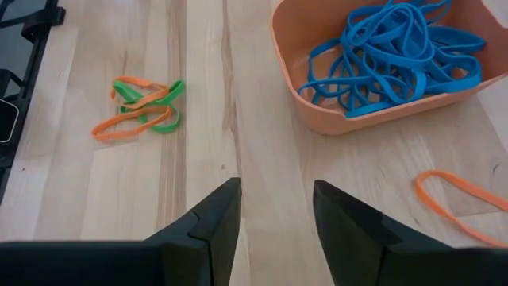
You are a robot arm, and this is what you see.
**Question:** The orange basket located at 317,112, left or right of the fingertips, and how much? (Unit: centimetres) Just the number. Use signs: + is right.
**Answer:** +2.7

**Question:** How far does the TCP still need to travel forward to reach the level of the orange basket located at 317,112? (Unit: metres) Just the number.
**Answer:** 0.056

